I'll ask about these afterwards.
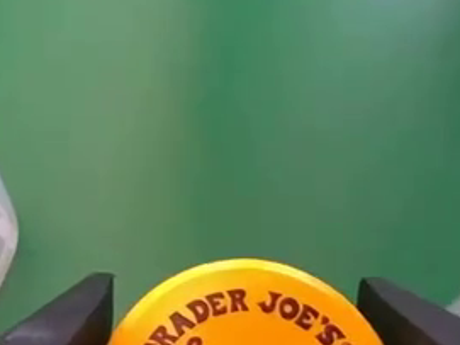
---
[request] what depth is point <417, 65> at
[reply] ~9.7 inches
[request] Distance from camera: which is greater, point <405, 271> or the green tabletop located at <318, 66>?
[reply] the green tabletop located at <318, 66>
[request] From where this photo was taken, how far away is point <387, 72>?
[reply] ~9.5 inches
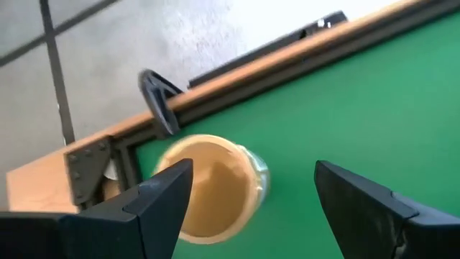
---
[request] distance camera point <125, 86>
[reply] ~51.3 inches
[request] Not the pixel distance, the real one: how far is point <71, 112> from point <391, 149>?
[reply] ~63.1 inches
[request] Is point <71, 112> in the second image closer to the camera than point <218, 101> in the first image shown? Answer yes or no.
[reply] no
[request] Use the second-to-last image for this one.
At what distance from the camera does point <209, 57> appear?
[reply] ~9.4 inches
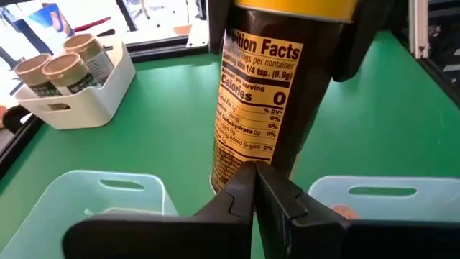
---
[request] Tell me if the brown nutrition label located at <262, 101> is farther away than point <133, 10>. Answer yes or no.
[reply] no
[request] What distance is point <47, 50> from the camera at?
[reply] ~98.3 inches
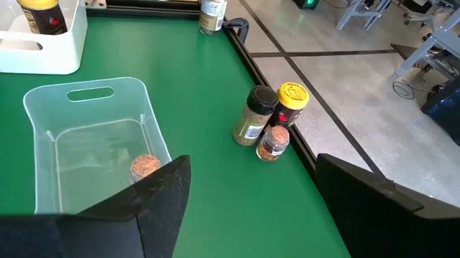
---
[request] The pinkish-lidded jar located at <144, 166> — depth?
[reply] ~11.0 inches
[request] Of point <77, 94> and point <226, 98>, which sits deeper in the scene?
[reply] point <226, 98>
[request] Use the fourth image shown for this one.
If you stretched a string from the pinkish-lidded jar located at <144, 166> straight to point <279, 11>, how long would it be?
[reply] ~128.6 inches
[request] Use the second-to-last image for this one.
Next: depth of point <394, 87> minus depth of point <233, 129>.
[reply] ~10.3 inches
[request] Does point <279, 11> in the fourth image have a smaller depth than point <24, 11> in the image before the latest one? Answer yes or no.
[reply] no
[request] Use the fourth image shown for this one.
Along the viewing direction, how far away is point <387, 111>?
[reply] ~86.5 inches
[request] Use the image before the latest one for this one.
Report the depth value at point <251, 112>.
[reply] ~4.2 inches
